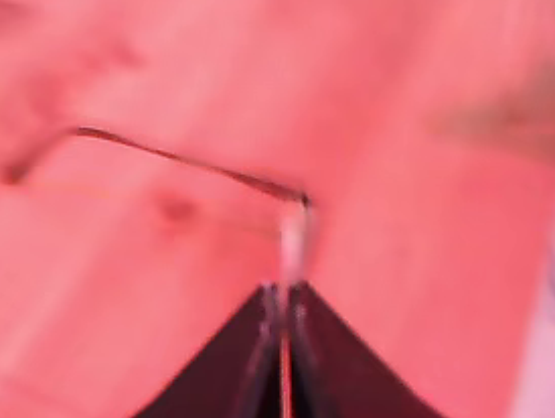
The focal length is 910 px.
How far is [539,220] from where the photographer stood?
0.40 metres

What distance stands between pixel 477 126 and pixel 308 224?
0.10 meters

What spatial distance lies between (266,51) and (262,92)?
3.1cm

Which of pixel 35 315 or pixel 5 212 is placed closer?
pixel 35 315

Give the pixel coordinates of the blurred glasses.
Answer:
[167, 167]

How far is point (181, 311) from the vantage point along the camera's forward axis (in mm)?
358

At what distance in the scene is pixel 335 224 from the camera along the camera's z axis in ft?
1.28

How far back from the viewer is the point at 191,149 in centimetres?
41.4

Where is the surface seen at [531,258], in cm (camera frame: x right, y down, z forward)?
(10.4, 2.0, 38.3)

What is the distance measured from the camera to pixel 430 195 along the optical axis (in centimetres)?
40.1

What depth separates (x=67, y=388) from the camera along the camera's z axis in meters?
0.34

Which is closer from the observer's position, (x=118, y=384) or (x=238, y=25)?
(x=118, y=384)

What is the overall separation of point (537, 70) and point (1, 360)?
288 millimetres

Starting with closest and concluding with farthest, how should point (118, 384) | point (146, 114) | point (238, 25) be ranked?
point (118, 384), point (146, 114), point (238, 25)

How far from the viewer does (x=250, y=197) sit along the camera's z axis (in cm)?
39.6

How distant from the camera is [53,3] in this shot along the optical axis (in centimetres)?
48.0

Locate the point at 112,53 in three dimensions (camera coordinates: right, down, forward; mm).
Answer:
(-83, -78, 455)

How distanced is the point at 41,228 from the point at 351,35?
19.0 centimetres
